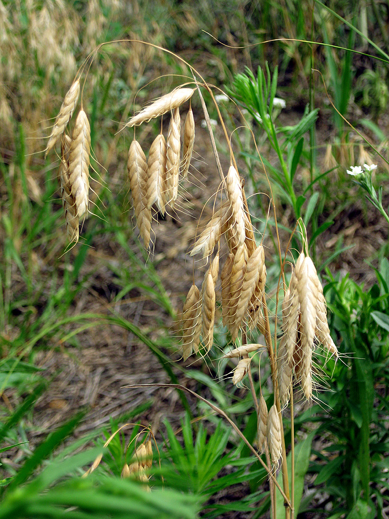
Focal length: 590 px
Q1. I'd like to know the width of the pale straw-colored husk at (80, 164). Use centimetres. Use a full sentence.
A1. A grasp on the pale straw-colored husk at (80, 164) requires a jaw opening of about 0.4 centimeters.

Q2. What does the cluster of spikelets at (232, 273) measure across in centimetres? Use a full sentence.
A2. A gripper closing on the cluster of spikelets at (232, 273) needs an opening of about 1.5 centimeters.

Q3. Could you tell me how long the cluster of spikelets at (232, 273) is in the real world in centimetres? Use a full sentence.
A3. The estimate for the length of the cluster of spikelets at (232, 273) is 3.5 centimeters.

Q4. What size is the pale straw-colored husk at (80, 164) along its longest edge in centimetres? Use a full sentence.
A4. In the real world, the longest dimension of the pale straw-colored husk at (80, 164) is about 2.1 centimeters.

Q5. what depth is the cluster of spikelets at (232, 273) at
Use centimetres. Use a full sentence.
A5. The cluster of spikelets at (232, 273) sits 11.5 centimeters from the camera.

